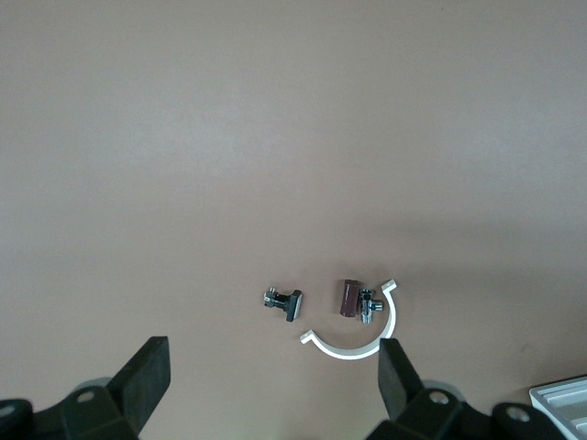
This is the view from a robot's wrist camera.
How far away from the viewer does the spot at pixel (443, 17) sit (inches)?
22.5 inches
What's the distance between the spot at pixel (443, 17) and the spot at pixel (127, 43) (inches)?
20.9 inches
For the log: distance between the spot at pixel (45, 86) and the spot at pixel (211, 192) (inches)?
13.6 inches
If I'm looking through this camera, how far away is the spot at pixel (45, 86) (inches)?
24.5 inches
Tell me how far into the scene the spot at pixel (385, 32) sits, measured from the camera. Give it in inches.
22.8 inches
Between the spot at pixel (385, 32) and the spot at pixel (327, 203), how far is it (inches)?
11.7 inches
